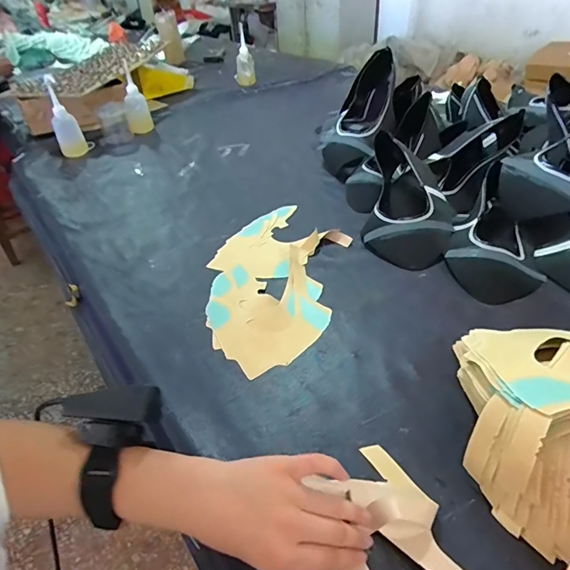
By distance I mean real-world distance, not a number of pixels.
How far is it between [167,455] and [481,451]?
26.9 centimetres

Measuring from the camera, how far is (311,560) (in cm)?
29.8

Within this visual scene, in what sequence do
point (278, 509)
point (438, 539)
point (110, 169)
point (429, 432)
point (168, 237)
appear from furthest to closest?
point (110, 169)
point (168, 237)
point (429, 432)
point (438, 539)
point (278, 509)

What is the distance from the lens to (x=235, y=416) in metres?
0.448

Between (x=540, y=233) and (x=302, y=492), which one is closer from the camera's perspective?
(x=302, y=492)

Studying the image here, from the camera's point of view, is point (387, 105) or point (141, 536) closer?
point (387, 105)

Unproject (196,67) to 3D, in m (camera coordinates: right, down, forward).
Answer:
(-0.373, -0.919, 1.745)

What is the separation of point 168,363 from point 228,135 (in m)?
0.798

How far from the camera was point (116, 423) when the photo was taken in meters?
0.319

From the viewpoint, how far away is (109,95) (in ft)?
3.987

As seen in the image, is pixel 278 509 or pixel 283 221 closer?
pixel 278 509

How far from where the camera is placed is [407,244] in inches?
26.47

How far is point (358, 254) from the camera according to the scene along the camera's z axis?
0.676 meters

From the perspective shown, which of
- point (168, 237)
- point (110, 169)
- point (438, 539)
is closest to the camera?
point (438, 539)

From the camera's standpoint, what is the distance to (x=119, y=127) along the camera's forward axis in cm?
122.7

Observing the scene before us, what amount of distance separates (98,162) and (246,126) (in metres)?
0.404

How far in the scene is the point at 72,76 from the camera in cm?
126.4

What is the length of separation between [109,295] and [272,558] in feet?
1.460

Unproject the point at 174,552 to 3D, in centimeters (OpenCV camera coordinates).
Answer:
(-27.6, 67.1, 103.6)

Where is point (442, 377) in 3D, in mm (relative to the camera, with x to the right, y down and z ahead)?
(181, 107, 477)

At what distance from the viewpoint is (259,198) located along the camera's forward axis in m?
0.807

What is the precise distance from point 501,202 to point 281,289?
1.324 ft

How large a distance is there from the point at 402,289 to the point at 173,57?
1835 millimetres
